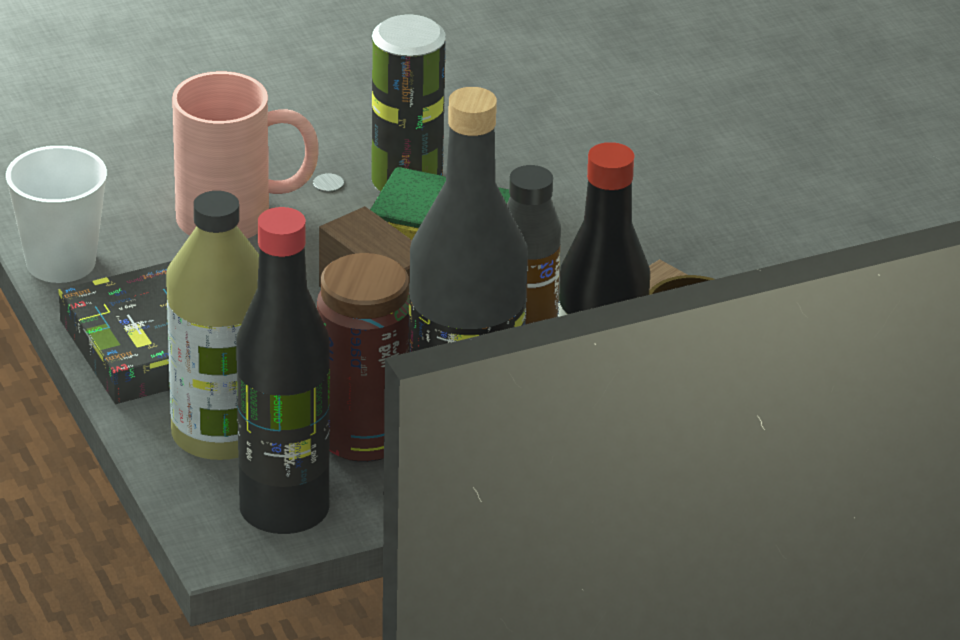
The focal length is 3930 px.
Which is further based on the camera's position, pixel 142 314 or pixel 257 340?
pixel 142 314

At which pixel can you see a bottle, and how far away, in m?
[208,326], 2.585 m

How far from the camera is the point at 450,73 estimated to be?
3.045m

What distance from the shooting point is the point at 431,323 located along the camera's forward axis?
2532 mm

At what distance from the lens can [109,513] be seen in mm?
3957

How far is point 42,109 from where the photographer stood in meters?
2.992

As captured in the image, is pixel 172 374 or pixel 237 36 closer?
pixel 172 374

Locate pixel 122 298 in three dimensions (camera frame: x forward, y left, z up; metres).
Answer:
(2.750, 0.250, 0.015)

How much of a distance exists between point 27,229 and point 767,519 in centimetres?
79.7

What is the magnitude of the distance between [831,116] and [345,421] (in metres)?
0.569

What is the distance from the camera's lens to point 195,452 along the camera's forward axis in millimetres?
2652

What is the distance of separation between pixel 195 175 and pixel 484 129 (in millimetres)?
418

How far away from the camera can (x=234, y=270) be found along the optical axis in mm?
2575

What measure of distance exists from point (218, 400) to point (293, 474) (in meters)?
0.093

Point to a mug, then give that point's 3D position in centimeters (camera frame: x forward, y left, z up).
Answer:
(230,145), at (280.6, 17.8, 12.5)

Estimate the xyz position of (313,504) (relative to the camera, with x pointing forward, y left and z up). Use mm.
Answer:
(2585, 110, -121)

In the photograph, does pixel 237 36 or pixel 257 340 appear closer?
pixel 257 340

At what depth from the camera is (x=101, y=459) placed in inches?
105.55

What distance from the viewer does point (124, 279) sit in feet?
9.081
